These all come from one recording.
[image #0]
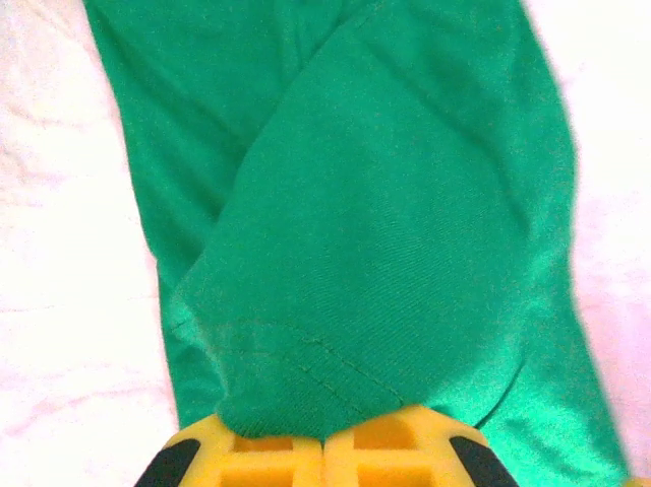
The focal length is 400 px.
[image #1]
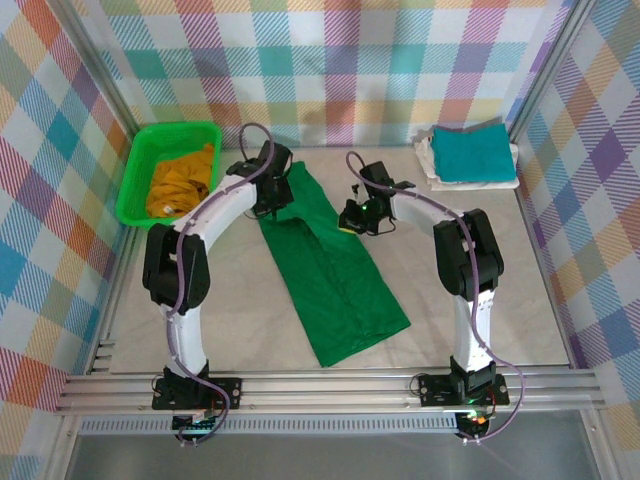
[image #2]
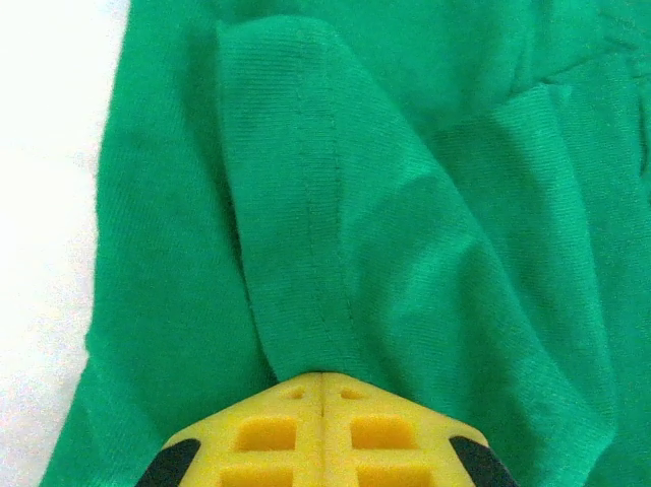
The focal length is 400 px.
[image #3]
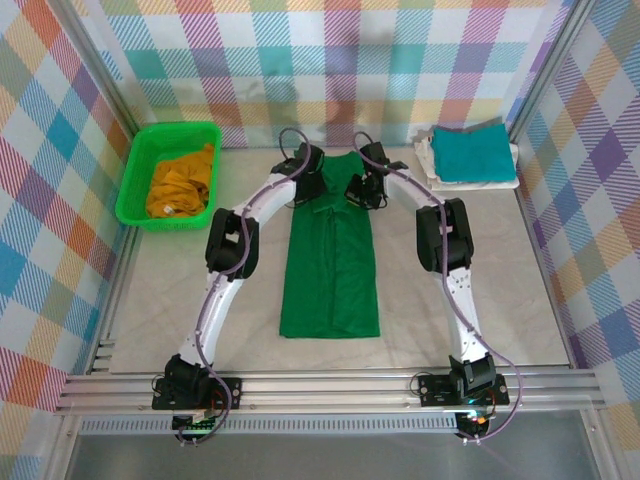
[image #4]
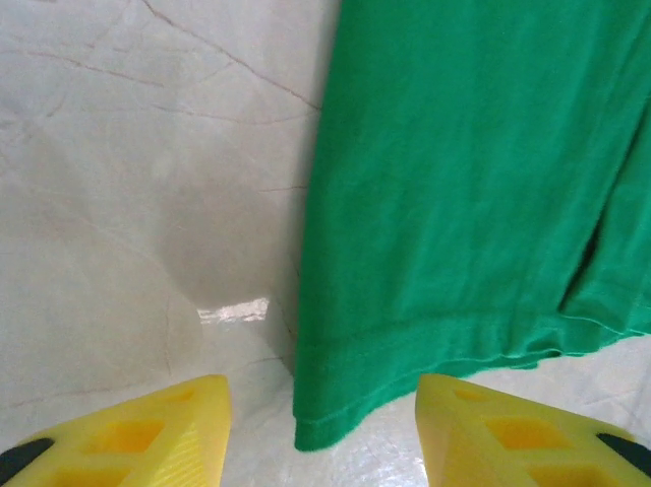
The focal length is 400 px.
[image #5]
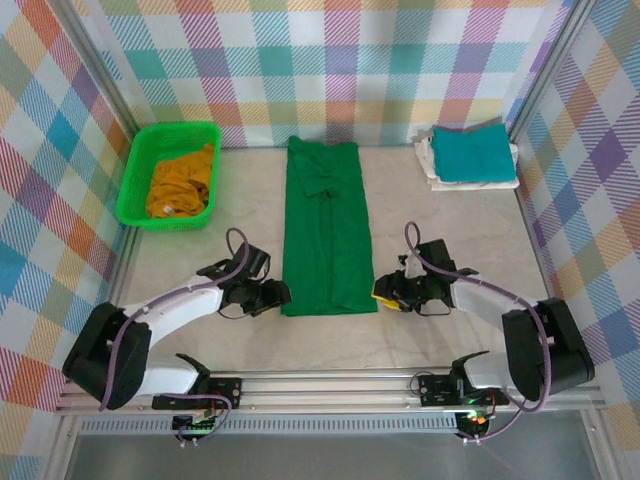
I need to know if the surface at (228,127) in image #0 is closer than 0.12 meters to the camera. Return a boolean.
false
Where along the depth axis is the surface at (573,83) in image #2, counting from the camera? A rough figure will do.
Around 0.11 meters.
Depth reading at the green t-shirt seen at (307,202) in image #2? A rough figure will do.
Roughly 0.09 meters from the viewpoint.
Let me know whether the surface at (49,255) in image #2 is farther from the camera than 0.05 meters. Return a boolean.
true
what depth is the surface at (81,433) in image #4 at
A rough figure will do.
It's roughly 0.06 meters from the lens.
